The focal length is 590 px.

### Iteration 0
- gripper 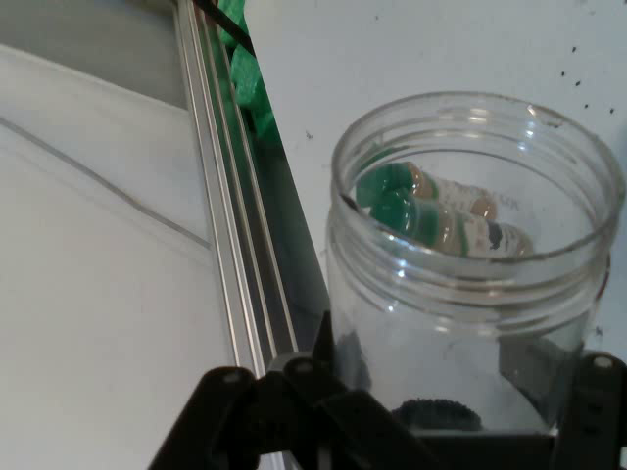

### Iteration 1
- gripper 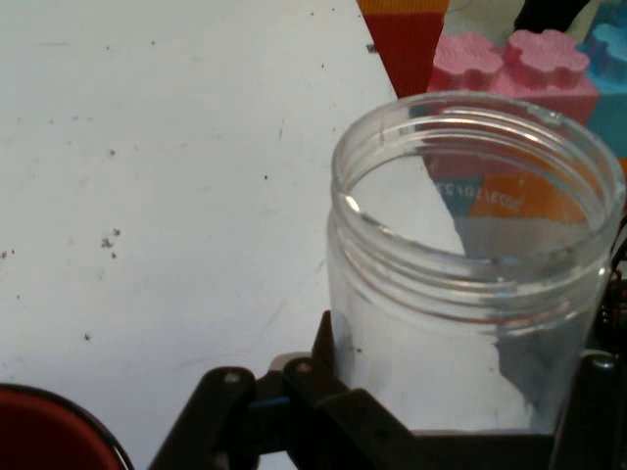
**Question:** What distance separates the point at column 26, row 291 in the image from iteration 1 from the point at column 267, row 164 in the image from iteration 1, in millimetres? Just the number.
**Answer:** 188

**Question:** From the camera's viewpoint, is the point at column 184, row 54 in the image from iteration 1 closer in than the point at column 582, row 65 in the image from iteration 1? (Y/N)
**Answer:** Y.

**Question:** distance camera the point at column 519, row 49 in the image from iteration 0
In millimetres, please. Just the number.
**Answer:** 397

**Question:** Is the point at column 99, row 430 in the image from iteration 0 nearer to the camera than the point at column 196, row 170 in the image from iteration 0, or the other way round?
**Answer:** point at column 99, row 430 in the image from iteration 0

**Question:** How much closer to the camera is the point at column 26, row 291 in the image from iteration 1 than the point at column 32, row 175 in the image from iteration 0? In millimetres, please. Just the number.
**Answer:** 309

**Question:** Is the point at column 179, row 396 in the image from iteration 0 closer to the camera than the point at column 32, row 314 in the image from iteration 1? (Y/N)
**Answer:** N.

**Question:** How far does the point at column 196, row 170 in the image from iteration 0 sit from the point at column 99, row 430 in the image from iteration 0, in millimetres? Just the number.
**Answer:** 398

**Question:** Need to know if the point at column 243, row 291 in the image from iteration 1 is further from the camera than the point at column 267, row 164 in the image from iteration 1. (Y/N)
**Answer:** N.

